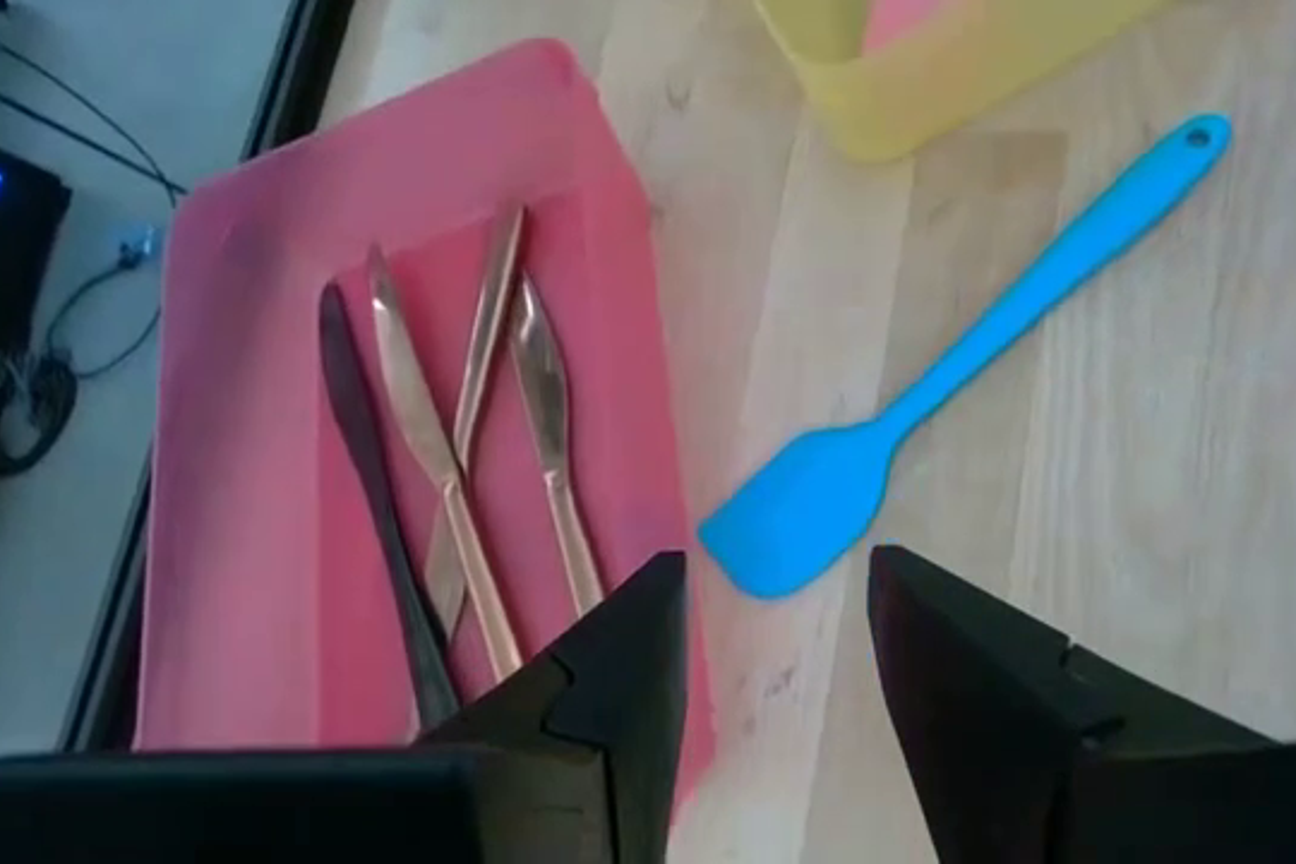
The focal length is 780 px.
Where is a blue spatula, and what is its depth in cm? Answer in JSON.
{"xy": [934, 397], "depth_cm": 24.6}
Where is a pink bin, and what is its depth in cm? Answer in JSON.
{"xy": [265, 361], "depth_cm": 33.8}
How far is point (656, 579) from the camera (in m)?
0.093
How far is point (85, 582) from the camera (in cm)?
165.4
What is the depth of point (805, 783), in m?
0.239
